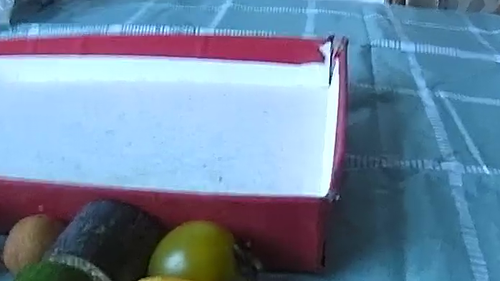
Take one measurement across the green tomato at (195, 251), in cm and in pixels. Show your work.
Real span: about 2.6 cm
Edges: (159, 244), (236, 260)
Apparent span = sqrt((236 - 159)^2 + (260 - 244)^2) = 79 px
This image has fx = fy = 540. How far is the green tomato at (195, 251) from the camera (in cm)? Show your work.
Depth = focal length * real span / apparent span = 540 * 2.6 / 79 = 17.8 cm
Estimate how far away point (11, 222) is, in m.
0.22
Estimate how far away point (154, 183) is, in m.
0.26
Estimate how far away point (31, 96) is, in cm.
35.8
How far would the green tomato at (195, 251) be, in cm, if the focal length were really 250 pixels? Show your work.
Depth = focal length * real span / apparent span = 250 * 2.6 / 79 = 8.2 cm
